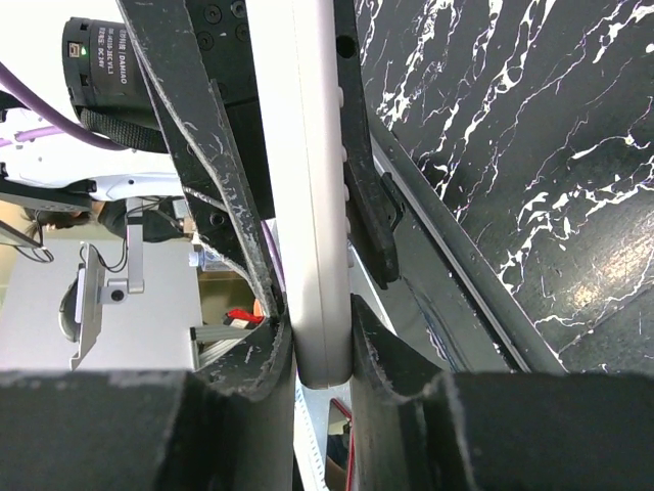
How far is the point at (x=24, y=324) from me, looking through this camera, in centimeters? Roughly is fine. Looks like 214 centimeters.
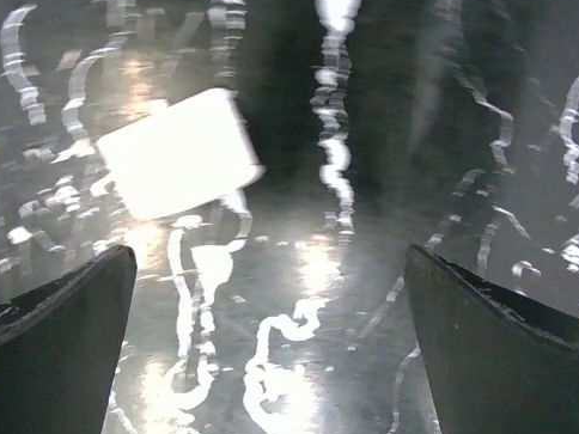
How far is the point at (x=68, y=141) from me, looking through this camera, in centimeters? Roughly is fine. Looks like 17 centimeters.
